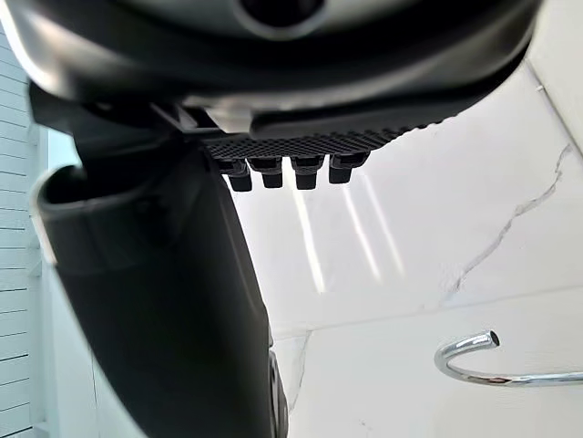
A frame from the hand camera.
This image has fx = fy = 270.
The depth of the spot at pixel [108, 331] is 4.8 cm.
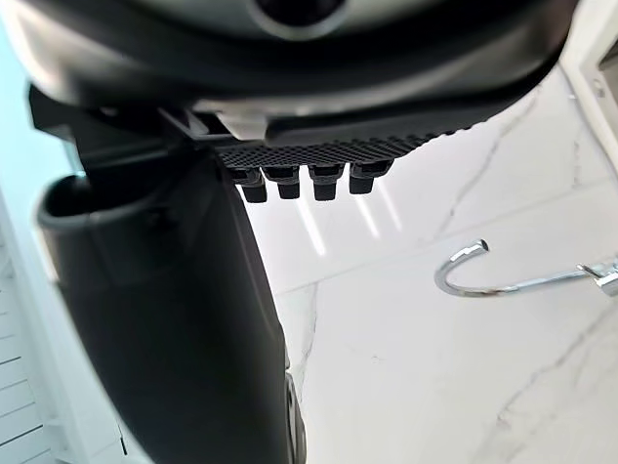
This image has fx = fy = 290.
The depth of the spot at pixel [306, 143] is 6.7 cm.
